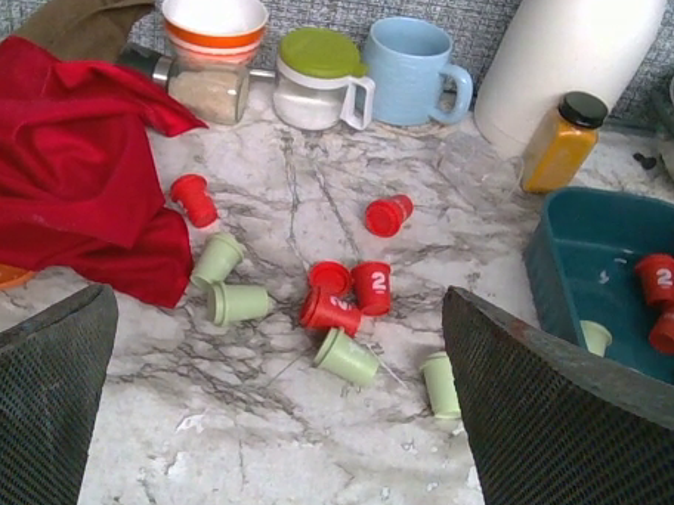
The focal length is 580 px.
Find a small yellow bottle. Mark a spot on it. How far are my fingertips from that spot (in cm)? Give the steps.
Where the fingertips would meet: pixel (259, 297), depth ≈ 15.0 cm
Small yellow bottle: pixel (565, 141), depth ≈ 55.5 cm
Forward = object depth − fingertip depth = 55.5 − 15.0 = 40.5 cm
Right of the fingertips ≈ 27.8 cm
Down from the fingertips ≈ -10.2 cm
Distance = √(forward² + right² + down²) = √(40.5² + 27.8² + (-10.2)²) = 50.2 cm
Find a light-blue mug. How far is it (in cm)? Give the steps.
Pixel: (423, 67)
Opposite edges: (414, 18), (421, 123)
Size in pixels = √((421 − 414)² + (123 − 18)²) = 105 px
True size ≈ 11.8 cm
Depth = focal length × true size ÷ size in pixels = 580 × 11.8 ÷ 105 = 65.2 cm
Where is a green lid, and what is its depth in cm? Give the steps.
Pixel: (315, 52)
Opposite edges: (278, 53), (358, 53)
Size in pixels = 358 − 278 = 80 px
True size ≈ 8.4 cm
Depth = focal length × true size ÷ size in pixels = 580 × 8.4 ÷ 80 = 60.9 cm
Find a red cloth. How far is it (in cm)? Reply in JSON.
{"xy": [33, 174], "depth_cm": 46.6}
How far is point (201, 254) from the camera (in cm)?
47.6
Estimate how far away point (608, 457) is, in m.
0.07
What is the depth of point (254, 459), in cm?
39.6
